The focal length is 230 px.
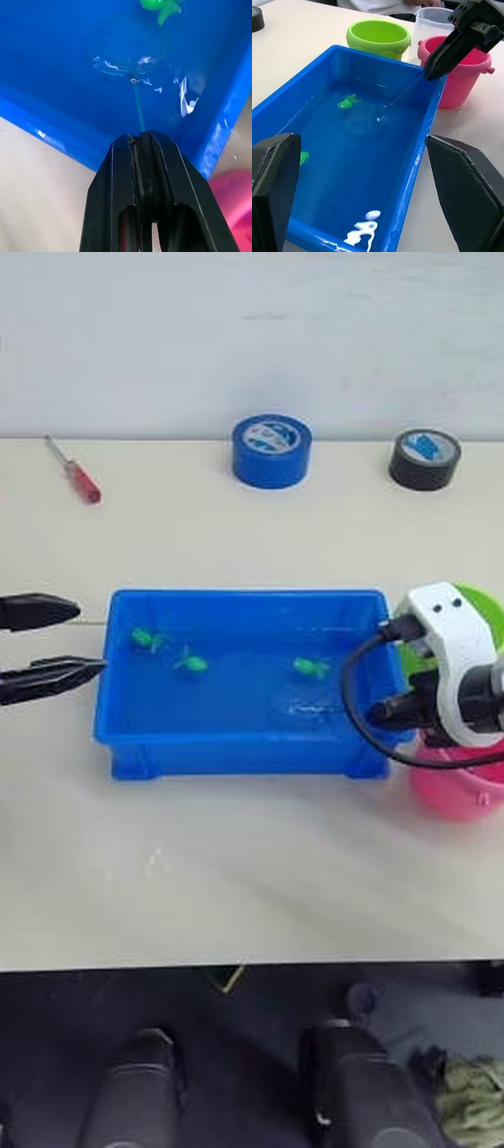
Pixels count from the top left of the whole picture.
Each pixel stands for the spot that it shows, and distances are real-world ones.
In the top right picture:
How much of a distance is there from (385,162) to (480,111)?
0.692 ft

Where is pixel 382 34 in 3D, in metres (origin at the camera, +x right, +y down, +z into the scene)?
(0.007, -0.167, 0.427)

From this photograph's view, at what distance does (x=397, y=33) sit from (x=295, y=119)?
0.777 feet

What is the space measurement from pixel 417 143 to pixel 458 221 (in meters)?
0.144

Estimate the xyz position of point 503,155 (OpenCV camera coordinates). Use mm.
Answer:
(169, 41, 325)

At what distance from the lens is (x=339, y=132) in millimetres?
305

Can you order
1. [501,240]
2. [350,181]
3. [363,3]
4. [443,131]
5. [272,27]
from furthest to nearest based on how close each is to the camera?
[363,3] → [272,27] → [443,131] → [350,181] → [501,240]

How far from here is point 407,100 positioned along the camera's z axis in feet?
1.180

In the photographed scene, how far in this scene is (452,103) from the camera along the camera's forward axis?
14.92 inches

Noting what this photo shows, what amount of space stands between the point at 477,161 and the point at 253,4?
83.9cm

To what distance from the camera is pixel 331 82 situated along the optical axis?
0.373m

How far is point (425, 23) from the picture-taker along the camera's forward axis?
41.3 centimetres

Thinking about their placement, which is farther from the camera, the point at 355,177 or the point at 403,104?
the point at 403,104

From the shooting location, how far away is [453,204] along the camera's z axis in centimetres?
7.7

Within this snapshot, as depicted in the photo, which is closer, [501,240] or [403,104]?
[501,240]

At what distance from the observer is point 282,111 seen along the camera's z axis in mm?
273

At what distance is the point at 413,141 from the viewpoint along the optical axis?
31.0cm
